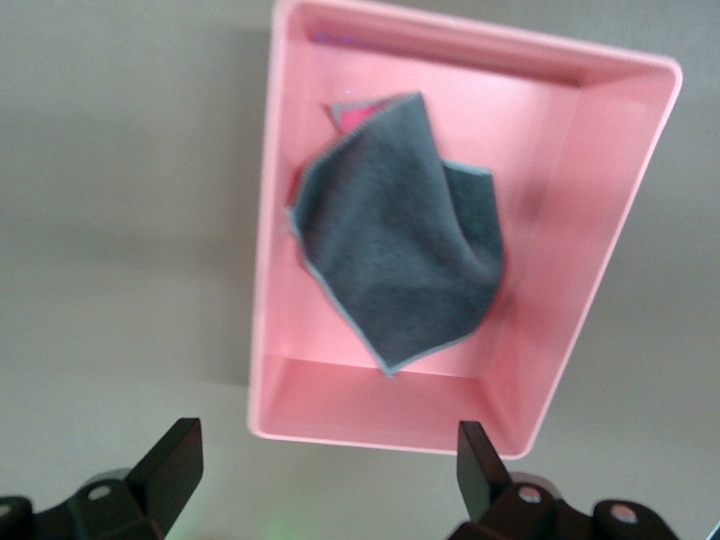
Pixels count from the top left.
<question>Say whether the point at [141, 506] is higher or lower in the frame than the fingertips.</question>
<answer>The point at [141, 506] is lower in the frame.</answer>
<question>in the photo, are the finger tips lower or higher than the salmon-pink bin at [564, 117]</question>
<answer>In the photo, the finger tips appear lower than the salmon-pink bin at [564, 117].</answer>
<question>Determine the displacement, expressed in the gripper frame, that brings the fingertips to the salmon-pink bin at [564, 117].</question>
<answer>Roughly 18.2 centimeters to the right, 16.5 centimeters up and 21.8 centimeters forward.</answer>
